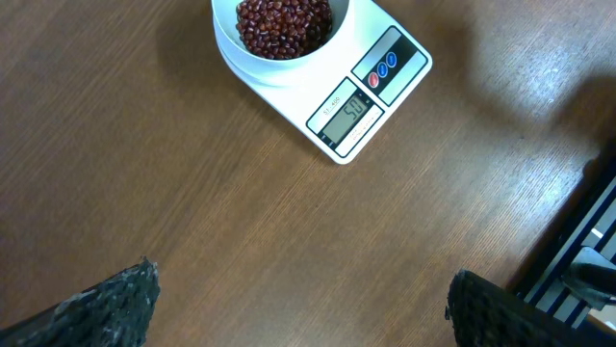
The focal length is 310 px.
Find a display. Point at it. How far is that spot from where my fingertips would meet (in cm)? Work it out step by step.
Where the fingertips would meet: pixel (305, 284), depth ≈ 9.5 cm
Display: pixel (347, 117), depth ≈ 32.9 cm
Ahead = object depth − fingertip depth = 32.9 − 9.5 = 23.4 cm
Right of the fingertips ≈ 4.2 cm
Down from the fingertips ≈ -9.3 cm
Straight-line distance = √(ahead² + right² + down²) = √(23.4² + 4.2² + (-9.3)²) = 25.5 cm
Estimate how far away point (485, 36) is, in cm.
34.9
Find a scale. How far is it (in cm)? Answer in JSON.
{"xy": [339, 90], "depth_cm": 32.7}
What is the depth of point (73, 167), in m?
0.35
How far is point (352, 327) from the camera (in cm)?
33.8
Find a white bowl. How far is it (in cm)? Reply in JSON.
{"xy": [274, 72], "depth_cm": 31.0}
